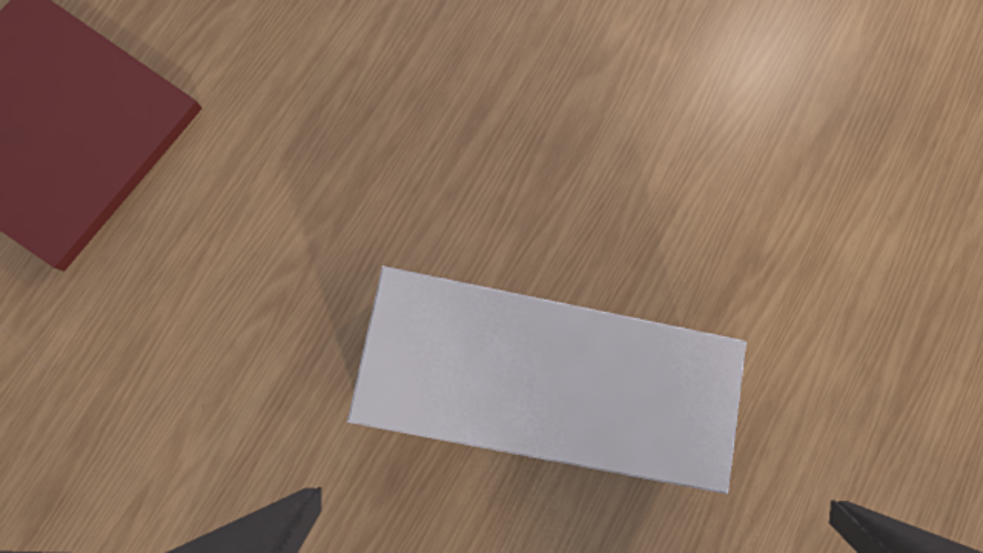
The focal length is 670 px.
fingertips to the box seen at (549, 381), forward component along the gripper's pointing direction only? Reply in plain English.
The gripper's remaining advance to be level with the box seen at (549, 381) is 12.6 cm.
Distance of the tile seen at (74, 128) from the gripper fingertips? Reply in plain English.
Measured at the fingertips, my distance to the tile seen at (74, 128) is 29.0 cm.
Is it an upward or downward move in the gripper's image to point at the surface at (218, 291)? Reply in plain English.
Judging by the wrist camera, the tool tip reaches alignment with the surface at (218, 291) by moving up.
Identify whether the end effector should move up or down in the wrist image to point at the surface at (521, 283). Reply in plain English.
Going by the hand-eye camera, the hand must shift toward the surface at (521, 283) up.
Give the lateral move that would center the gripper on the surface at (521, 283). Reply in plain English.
Measured sideways from the fingers, the position of the surface at (521, 283) is 0.5 cm to the left.
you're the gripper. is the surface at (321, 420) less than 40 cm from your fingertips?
Yes.
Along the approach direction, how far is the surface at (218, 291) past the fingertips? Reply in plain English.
Depth-wise, along the approach, the surface at (218, 291) lies in front of the fingers by 18.1 cm.
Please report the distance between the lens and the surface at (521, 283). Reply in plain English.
The estimated depth of the surface at (521, 283) from the camera is 31.9 cm.
